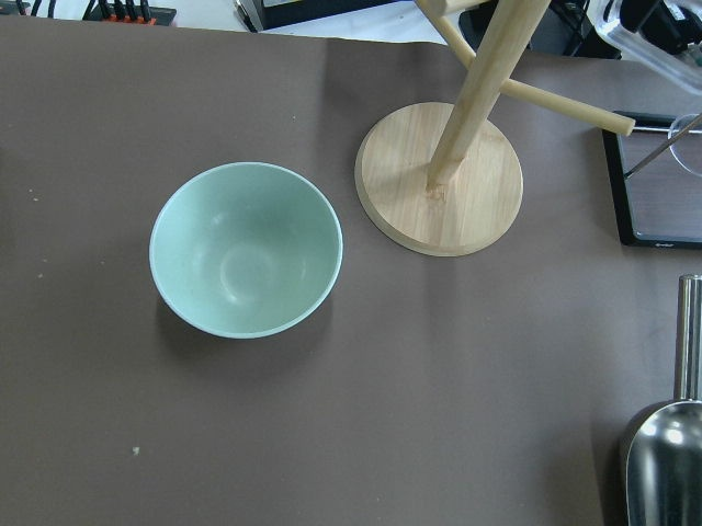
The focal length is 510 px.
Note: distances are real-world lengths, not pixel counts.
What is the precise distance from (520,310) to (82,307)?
346 millimetres

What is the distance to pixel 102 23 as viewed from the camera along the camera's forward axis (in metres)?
0.480

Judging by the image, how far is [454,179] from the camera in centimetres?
44.1

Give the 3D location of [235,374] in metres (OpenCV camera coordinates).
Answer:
(-0.088, 0.085, 0.381)

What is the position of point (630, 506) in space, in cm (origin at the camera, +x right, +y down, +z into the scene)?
(19.1, 16.9, 34.7)

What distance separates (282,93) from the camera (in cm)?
47.0

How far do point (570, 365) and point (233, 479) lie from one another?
272 mm

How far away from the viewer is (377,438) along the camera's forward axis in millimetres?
374

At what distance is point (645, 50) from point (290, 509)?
34.5cm

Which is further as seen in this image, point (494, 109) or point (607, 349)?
point (494, 109)

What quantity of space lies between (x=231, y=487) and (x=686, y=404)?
1.071 ft

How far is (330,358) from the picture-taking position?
390 mm

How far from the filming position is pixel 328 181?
1.451ft

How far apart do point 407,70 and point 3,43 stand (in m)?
0.375

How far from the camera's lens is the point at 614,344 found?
16.31 inches

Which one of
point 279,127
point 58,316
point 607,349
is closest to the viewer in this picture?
point 58,316

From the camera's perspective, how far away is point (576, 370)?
40.4cm

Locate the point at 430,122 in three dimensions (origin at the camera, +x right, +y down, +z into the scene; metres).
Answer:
(0.071, -0.126, 0.460)

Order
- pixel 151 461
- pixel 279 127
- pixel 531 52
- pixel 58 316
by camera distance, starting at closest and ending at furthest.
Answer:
pixel 151 461, pixel 58 316, pixel 279 127, pixel 531 52

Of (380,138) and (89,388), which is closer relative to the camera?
(89,388)

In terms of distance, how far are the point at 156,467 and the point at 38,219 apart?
21.9cm

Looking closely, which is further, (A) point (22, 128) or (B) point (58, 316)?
(A) point (22, 128)

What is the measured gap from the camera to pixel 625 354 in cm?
41.2
